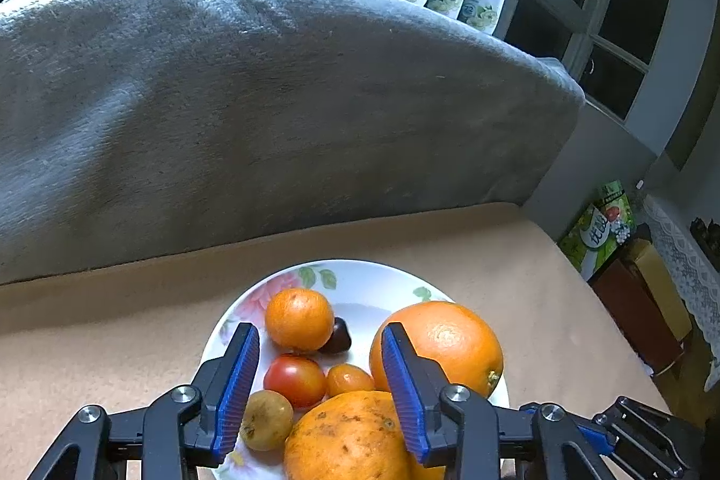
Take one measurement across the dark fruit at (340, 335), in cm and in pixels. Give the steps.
Physical span ≈ 2.0 cm
Edges: (331, 355), (346, 324)
Span in pixels = √((346 − 331)² + (355 − 324)²) = 34 px
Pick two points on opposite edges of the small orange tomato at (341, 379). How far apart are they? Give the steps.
Physical span ≈ 2.3 cm
Edges: (325, 382), (370, 375)
Span in pixels = √((370 − 325)² + (382 − 375)²) = 46 px
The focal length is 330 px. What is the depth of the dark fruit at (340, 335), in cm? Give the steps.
Depth = focal length × physical span ÷ span in pixels = 330 × 2.0 ÷ 34 = 19.4 cm
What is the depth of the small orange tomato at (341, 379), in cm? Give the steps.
Depth = focal length × physical span ÷ span in pixels = 330 × 2.3 ÷ 46 = 16.5 cm
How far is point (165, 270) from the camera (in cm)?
19.5
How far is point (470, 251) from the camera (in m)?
0.29
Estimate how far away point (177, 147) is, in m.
0.15
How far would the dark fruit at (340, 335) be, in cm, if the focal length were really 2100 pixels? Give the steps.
Depth = focal length × physical span ÷ span in pixels = 2100 × 2.0 ÷ 34 = 123.5 cm
